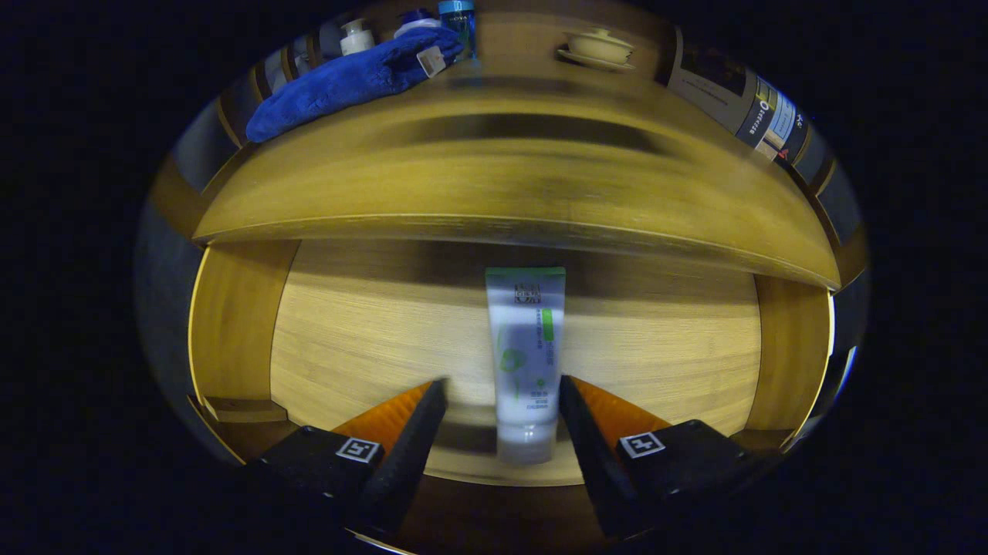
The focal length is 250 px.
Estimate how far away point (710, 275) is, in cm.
17.4
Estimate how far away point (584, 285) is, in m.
0.17
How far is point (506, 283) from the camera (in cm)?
14.9
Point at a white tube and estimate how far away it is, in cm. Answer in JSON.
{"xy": [526, 361], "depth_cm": 13.7}
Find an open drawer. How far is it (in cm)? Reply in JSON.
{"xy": [370, 331], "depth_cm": 16.5}
